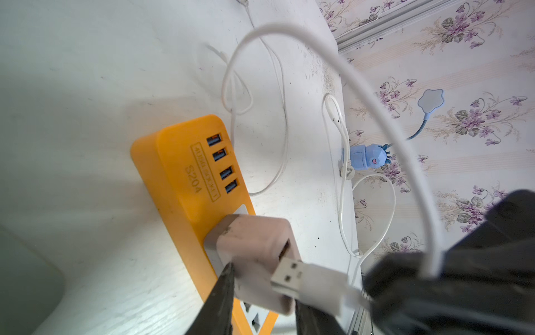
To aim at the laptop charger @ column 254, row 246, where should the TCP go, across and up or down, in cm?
0.5 cm to the left, then 1.9 cm up.

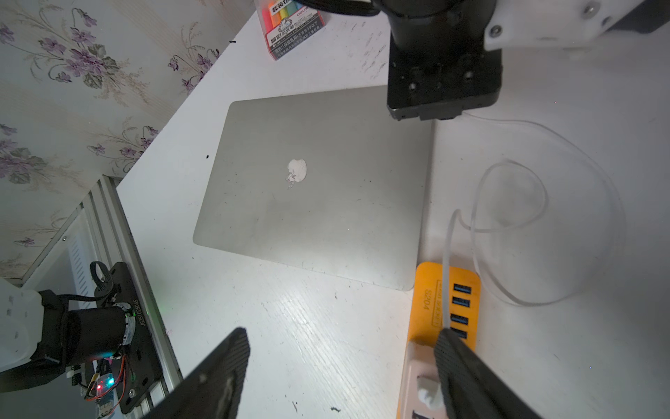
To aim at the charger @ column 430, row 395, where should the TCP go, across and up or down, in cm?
5.5 cm to the right, then 6.3 cm down.

